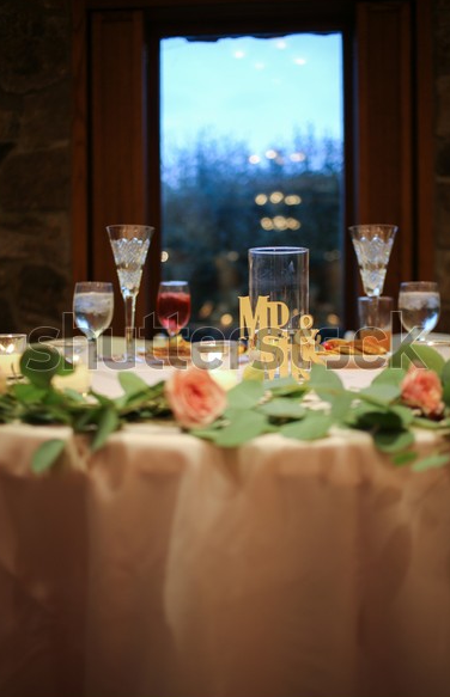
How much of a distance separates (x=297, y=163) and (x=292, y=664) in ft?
14.5

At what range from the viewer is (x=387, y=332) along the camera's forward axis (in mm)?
1547

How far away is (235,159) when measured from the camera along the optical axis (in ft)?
16.7

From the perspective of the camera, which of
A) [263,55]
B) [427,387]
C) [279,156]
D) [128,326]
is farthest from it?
[279,156]

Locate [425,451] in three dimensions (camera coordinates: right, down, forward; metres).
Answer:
(0.20, 0.10, 0.72)

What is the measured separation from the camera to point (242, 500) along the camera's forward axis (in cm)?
72

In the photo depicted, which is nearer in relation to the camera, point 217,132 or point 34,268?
point 34,268

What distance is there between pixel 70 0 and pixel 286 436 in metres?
3.01

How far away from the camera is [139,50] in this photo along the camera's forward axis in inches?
124

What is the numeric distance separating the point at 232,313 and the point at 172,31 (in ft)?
8.29

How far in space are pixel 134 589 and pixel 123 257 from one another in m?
0.82

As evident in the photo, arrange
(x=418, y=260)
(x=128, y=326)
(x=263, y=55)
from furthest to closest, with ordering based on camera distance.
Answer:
(x=263, y=55), (x=418, y=260), (x=128, y=326)

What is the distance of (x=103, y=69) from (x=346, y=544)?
2.92m

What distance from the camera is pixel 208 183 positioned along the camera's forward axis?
210 inches

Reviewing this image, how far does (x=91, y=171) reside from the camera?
324 centimetres

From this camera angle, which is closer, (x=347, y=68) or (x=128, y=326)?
(x=128, y=326)

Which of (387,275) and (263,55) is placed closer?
(387,275)

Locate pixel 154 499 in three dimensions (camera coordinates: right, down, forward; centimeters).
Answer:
(-7, 15, 73)

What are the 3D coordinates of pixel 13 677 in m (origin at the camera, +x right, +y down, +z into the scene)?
(-0.23, 0.36, 0.79)

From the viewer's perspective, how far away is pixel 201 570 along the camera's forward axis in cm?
73

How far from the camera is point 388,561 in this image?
734 mm

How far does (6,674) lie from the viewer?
2.60 ft

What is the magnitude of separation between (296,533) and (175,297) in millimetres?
924
